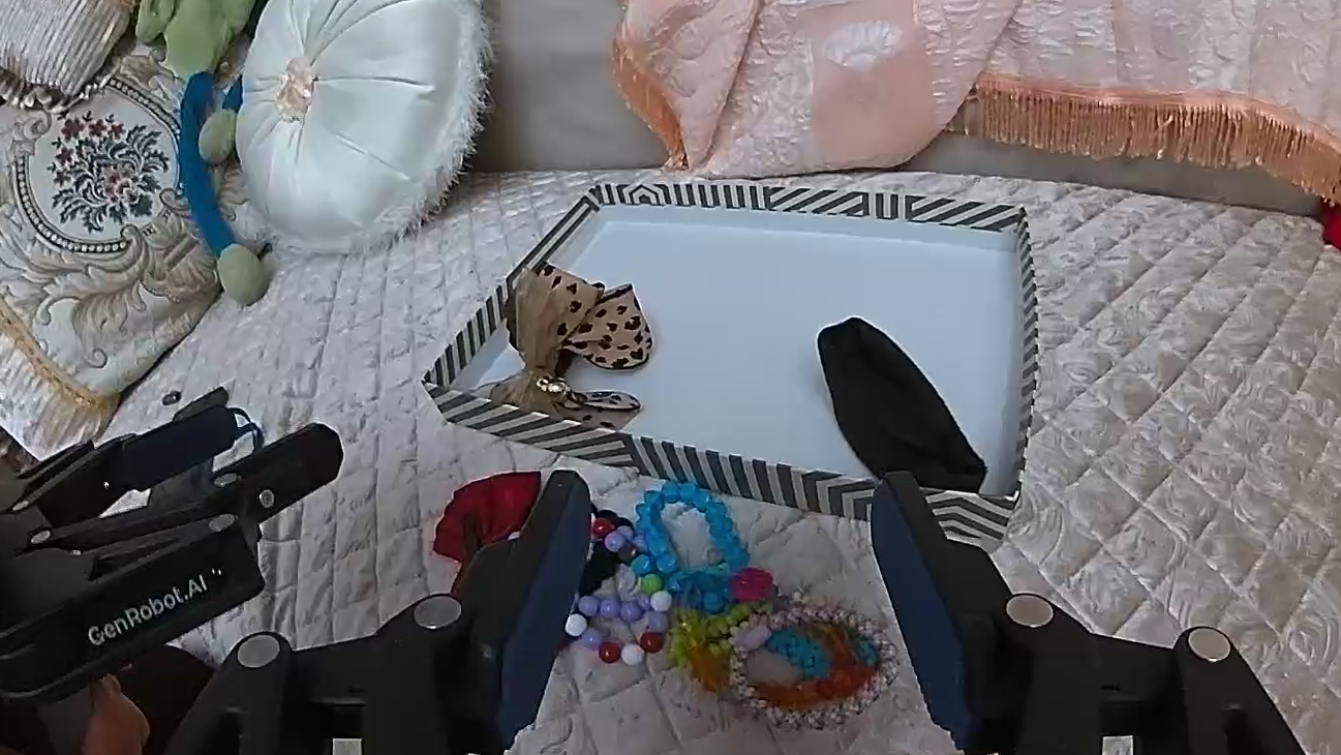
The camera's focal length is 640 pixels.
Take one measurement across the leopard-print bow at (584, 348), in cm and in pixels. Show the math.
Actual span ≈ 8.0 cm
Edges: (508, 328), (641, 364)
Apparent span = √((641 - 508)² + (364 - 328)²) = 138 px
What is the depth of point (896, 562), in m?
0.100
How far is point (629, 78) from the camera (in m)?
0.532
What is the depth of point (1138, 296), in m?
0.349
